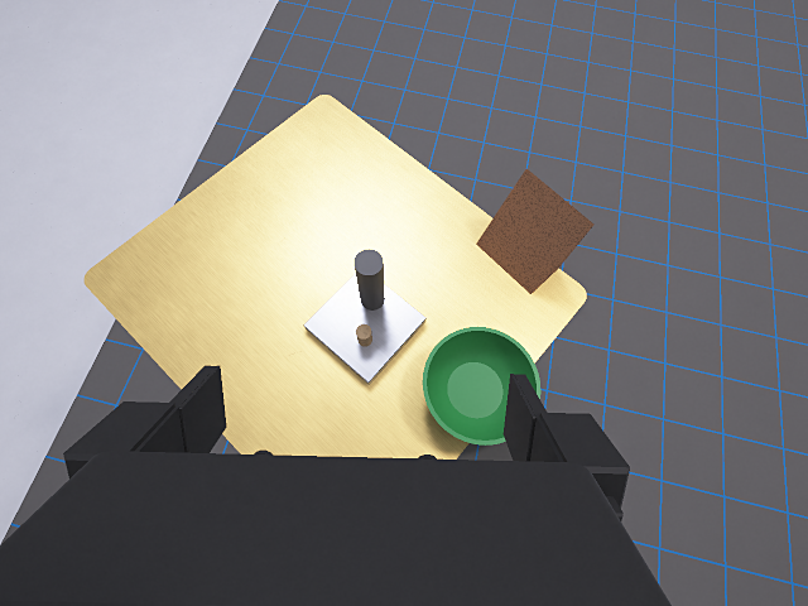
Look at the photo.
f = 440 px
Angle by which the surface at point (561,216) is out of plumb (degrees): 26
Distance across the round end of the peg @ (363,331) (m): 0.011
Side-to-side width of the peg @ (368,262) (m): 0.019
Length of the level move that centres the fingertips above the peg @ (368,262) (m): 0.106
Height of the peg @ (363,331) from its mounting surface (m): 0.020
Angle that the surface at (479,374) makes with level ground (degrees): 0
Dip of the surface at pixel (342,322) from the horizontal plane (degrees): 0
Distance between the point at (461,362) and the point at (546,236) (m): 0.115
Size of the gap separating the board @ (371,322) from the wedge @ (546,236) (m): 0.081
